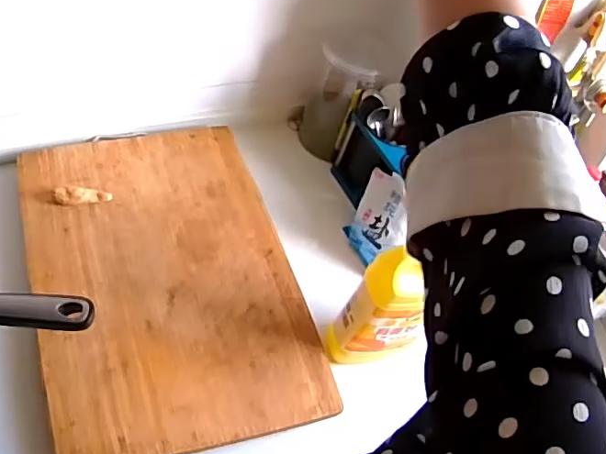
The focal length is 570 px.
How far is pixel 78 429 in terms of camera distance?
0.56 metres

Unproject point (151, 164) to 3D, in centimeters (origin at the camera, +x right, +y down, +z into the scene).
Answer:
(-22.6, -9.5, 82.1)

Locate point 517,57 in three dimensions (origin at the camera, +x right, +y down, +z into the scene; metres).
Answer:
(0.109, -0.078, 0.253)

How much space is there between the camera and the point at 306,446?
0.65 m

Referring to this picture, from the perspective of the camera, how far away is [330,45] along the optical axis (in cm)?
86.0

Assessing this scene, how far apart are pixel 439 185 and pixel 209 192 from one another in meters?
0.57

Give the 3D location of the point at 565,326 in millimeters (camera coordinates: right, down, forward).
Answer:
(117, 41, 223)

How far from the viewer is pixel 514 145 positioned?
258mm

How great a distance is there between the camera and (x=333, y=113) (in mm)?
961

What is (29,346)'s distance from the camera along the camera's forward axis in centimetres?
62.6

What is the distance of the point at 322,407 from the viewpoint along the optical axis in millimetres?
677

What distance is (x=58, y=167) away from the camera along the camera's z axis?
0.77m

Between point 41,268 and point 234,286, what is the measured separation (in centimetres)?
25.6

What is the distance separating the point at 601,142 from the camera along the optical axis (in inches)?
38.99
